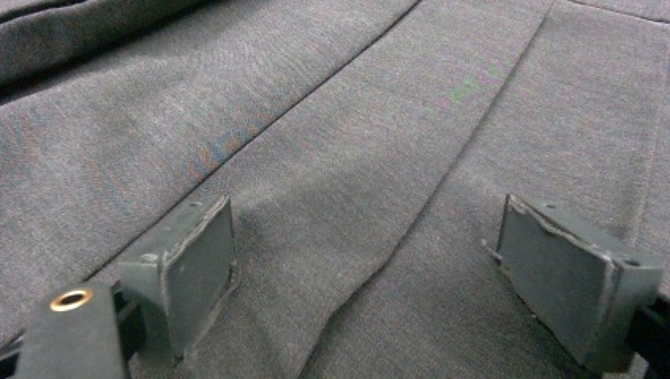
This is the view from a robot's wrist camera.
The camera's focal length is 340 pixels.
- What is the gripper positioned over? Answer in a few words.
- Fabric with folds or seams
- Which is nearer to the camera, would you say: the pleats at (356, 158) or pixel (356, 41)? Tell me briefly.
- The closer one is the pleats at (356, 158).
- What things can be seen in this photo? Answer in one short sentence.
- A large piece of grey cloth with long folds or seams, and two gripper fingers with dark grey pads.
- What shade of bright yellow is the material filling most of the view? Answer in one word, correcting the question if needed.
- Grey
